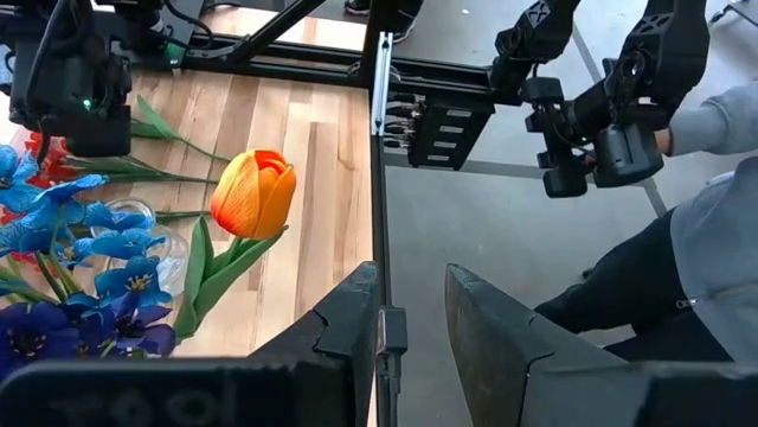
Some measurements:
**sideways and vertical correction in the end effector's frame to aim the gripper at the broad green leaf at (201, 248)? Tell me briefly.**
It's 10.1 cm to the left and 2.6 cm down.

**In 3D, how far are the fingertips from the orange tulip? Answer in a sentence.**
The distance from the fingertips to the orange tulip is 8.9 cm.

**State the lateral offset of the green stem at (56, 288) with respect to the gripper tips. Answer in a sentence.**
The arm's lateral step to align the jaws with the green stem at (56, 288) is 17.9 cm to the left.

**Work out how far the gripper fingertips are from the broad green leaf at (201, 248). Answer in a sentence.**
From the end effector fingertips to the broad green leaf at (201, 248) it is 13.1 cm.

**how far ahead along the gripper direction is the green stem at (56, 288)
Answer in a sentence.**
The approach depth from the fingertips to the green stem at (56, 288) is about 7.5 cm.

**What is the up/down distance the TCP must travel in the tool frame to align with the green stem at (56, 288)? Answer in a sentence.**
To line the gripper up with the green stem at (56, 288) in its own frame, it must move 4.7 cm down.

